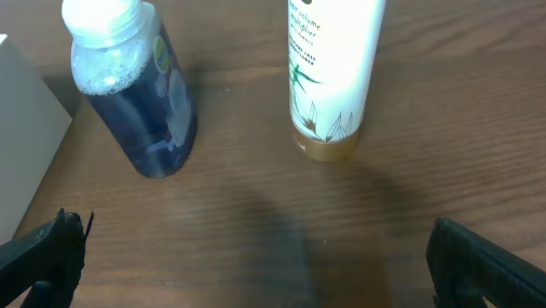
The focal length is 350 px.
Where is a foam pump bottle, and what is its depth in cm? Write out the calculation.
Position in the image: (124, 65)
Endpoints: (71, 60), (163, 26)
Size in pixels = √((163 - 71)² + (60 - 26)²) = 98 px
Actual size ≈ 5.7 cm
Distance from the camera = focal length · actual size / size in pixels = 350 · 5.7 / 98 = 20.4 cm
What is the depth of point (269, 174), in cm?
24.9
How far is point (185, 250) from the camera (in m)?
0.221
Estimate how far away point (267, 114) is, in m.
0.285
